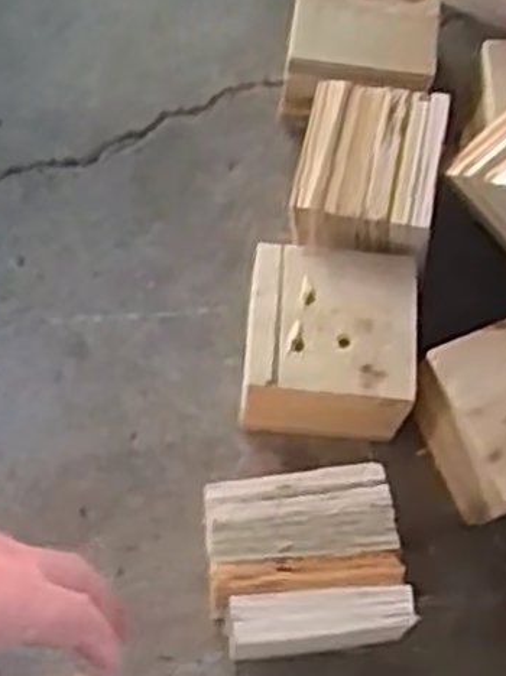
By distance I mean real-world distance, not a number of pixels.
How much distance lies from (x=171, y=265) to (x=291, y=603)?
259mm

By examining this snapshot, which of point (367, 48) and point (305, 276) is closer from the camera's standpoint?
point (305, 276)

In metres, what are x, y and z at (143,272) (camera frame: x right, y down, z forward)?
(-0.073, -0.044, 0.692)

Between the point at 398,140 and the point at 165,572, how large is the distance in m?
0.29

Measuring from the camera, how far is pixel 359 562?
530mm

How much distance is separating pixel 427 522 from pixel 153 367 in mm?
193

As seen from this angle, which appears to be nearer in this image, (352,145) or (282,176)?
(352,145)

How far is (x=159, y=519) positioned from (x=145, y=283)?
159 millimetres

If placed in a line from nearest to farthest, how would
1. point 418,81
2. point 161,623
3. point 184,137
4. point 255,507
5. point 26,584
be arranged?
point 26,584
point 255,507
point 161,623
point 418,81
point 184,137

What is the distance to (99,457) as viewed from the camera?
0.64m

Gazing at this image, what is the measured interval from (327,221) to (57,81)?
256mm

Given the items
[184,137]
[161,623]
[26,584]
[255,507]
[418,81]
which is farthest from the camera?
[184,137]

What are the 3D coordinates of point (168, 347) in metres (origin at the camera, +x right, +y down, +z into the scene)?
(-0.055, 0.006, 0.672)

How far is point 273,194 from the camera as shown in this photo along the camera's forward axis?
723mm

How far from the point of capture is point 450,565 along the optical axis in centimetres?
63.0

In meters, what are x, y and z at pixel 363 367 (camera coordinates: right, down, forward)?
(0.061, 0.016, 0.589)

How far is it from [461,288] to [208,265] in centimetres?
26.0

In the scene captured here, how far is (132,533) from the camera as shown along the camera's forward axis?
0.62 meters

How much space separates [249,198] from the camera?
723 mm

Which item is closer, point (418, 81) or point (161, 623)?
point (161, 623)

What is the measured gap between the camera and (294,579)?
527 millimetres

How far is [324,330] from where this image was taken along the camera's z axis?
0.60 metres

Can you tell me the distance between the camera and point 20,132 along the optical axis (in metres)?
0.73
